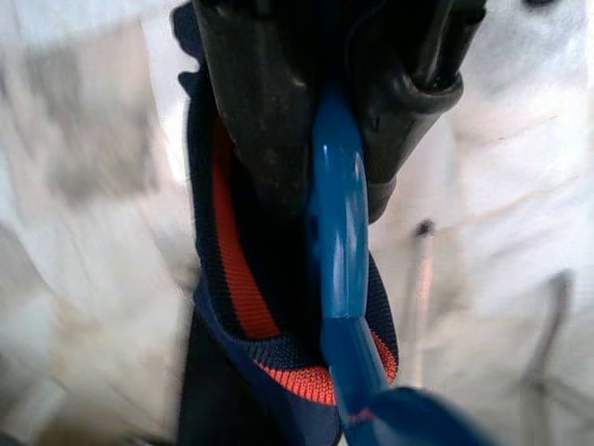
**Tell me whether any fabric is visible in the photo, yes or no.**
Yes, there is.

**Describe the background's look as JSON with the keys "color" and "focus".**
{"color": "mostly white and grey", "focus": "blurry"}

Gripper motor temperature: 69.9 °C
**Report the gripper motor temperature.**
69.9 °C

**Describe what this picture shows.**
A black gripper is close to a glossy blue plastic piece, with dark navy fabric that has ribbed orange-red trim behind it and a blurry pale background beyond.

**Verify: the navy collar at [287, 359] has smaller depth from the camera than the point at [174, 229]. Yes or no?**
Yes.

